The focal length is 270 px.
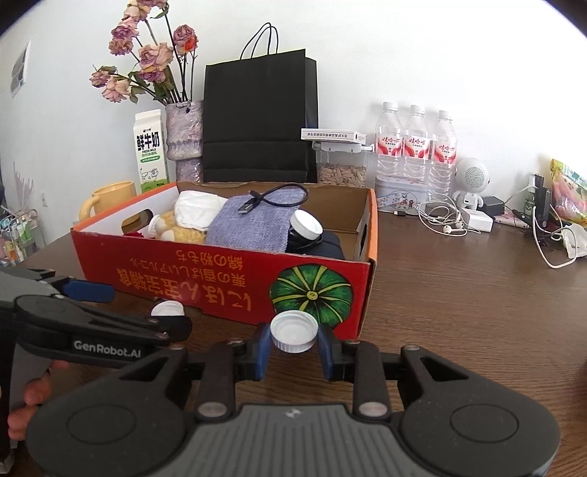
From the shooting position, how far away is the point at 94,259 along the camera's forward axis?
0.241 meters

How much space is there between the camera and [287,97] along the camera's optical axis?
1.538ft

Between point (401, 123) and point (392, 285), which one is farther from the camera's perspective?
point (401, 123)

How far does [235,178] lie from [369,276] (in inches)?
19.38

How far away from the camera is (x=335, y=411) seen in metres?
0.056

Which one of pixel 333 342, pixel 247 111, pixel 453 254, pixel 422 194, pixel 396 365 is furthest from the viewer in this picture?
pixel 247 111

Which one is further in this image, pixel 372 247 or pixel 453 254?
pixel 453 254

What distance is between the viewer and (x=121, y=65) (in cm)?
61.0

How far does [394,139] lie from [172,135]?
51.3 cm

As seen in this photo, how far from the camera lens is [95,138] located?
30.66 inches

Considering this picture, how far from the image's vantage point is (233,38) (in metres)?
0.515

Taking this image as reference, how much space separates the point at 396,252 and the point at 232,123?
1.446 ft

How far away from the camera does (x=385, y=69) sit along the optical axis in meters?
0.472

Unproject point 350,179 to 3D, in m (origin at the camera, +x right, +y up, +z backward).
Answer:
(0.111, 0.166, -0.506)

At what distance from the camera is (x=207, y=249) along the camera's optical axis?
189mm

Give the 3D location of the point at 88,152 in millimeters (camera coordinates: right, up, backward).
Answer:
(-850, 468, -818)

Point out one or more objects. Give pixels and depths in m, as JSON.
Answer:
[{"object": "red box", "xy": [220, 279], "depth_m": 0.200}, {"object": "white cap", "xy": [294, 331], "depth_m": 0.150}]

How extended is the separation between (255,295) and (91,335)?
0.120 m
